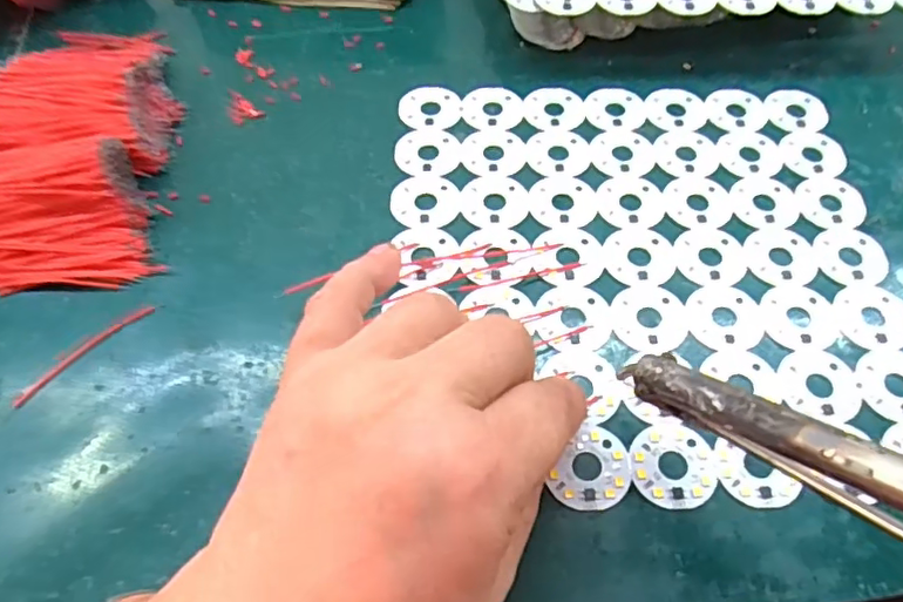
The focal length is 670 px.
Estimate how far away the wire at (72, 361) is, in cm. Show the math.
Endpoints: (11, 405), (150, 306)
True size ≈ 6.5 cm
Apparent size = √((150 − 11)² + (405 − 306)²) = 171 px
Depth = focal length × true size ÷ apparent size = 670 × 6.5 ÷ 171 = 25.5 cm
